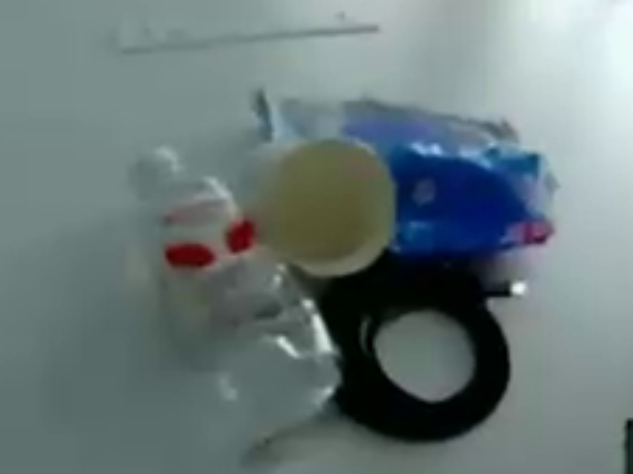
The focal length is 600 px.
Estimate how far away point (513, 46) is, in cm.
68.3
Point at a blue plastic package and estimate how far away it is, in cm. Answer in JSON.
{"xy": [471, 192], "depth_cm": 36.9}
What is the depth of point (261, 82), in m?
0.52
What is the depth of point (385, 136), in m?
0.45
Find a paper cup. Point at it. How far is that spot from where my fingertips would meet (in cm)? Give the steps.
Where the fingertips would meet: pixel (259, 407), depth ~ 12.4 cm
Paper cup: pixel (320, 211), depth ~ 29.0 cm
Ahead = object depth - fingertip depth = 29.0 - 12.4 = 16.6 cm
Right of the fingertips ~ 2.7 cm
Down from the fingertips ~ -3.4 cm
Straight-line distance = sqrt(ahead**2 + right**2 + down**2) = sqrt(16.6**2 + 2.7**2 + (-3.4)**2) = 17.2 cm
